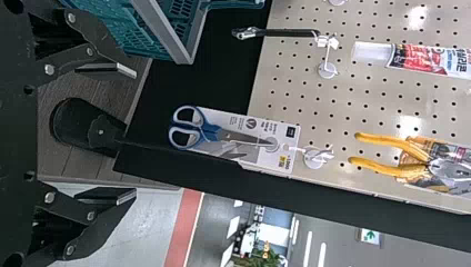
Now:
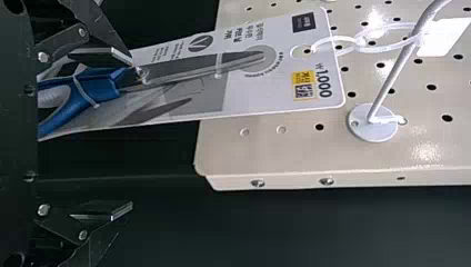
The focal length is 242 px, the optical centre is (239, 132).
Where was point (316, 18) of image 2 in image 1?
[295, 132]
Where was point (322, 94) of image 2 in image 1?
[286, 167]
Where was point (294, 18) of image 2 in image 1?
[288, 127]
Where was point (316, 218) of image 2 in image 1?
[281, 188]
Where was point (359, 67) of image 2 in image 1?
[320, 128]
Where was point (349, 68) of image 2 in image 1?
[315, 128]
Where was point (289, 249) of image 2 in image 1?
[268, 197]
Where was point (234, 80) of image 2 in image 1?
[262, 151]
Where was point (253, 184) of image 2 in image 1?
[260, 171]
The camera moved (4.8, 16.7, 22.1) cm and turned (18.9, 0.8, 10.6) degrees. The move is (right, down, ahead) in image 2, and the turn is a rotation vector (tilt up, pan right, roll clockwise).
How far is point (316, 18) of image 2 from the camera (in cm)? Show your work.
Same point in image 1: (295, 132)
Lens distortion: small
With the camera's turn undone = (295, 132) rotated by (-18.9, -0.8, -10.6) degrees = (301, 203)
Disparity in y = 203 - 18 = 185 px
Pixels from centre = 203 - 132 = 71 px
Depth = (focal length * move down - pixels from centre * move ahead) / disparity = (242 * 16.7 - 71 * 22.1) / 185 = (4041.4 - 1569.1) / 185 = 2472.3 / 185 = 13.4 cm
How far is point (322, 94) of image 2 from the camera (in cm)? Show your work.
Same point in image 1: (286, 167)
Lens distortion: small
With the camera's turn undone = (286, 167) rotated by (-18.9, -0.8, -10.6) degrees = (301, 245)
Disparity in y = 245 - 94 = 151 px
Pixels from centre = 245 - 132 = 113 px
Depth = (focal length * move down - pixels from centre * move ahead) / disparity = (242 * 16.7 - 113 * 22.1) / 151 = (4041.4 - 2497.3) / 151 = 1544.1 / 151 = 10.2 cm
